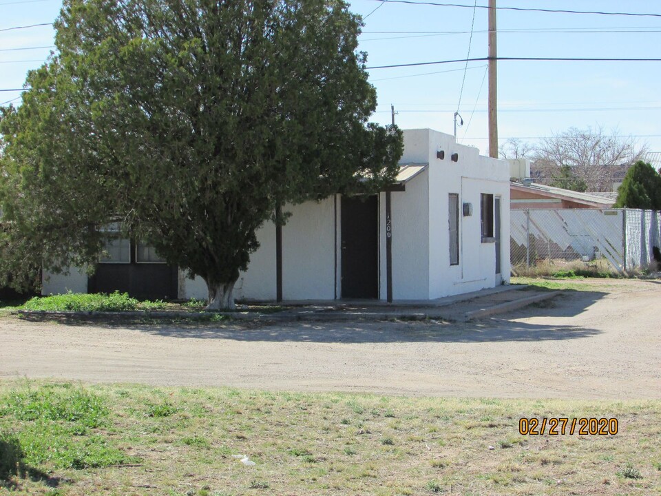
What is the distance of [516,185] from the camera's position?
109ft

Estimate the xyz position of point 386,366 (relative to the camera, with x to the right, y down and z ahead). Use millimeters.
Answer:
(714, 1510, 9711)

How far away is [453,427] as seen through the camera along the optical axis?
6371mm

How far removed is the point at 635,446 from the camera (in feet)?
19.0

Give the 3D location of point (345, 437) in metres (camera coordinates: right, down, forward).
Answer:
(0.13, 1.53, 6.19)

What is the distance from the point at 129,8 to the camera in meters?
14.5

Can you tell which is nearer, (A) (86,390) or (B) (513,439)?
(B) (513,439)

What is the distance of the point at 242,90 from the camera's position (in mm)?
14469

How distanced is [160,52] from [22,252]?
16.5ft

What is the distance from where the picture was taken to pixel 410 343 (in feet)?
38.6

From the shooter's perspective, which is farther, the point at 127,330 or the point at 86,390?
the point at 127,330

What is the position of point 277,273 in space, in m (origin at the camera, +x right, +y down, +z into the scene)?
(-1.22, 0.58, 17.48)

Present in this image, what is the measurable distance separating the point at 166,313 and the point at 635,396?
976cm

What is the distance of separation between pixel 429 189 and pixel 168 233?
5.79 metres

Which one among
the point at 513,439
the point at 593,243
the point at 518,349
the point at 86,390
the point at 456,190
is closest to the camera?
the point at 513,439

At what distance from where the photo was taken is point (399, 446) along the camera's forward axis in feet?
19.7

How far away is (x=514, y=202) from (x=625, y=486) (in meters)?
29.4

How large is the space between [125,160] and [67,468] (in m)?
9.25

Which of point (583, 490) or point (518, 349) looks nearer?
point (583, 490)

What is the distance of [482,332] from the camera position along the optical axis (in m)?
13.0

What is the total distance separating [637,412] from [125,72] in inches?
419

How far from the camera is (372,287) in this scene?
17.6 meters

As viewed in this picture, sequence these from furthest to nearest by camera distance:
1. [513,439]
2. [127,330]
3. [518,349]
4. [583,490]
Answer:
[127,330]
[518,349]
[513,439]
[583,490]
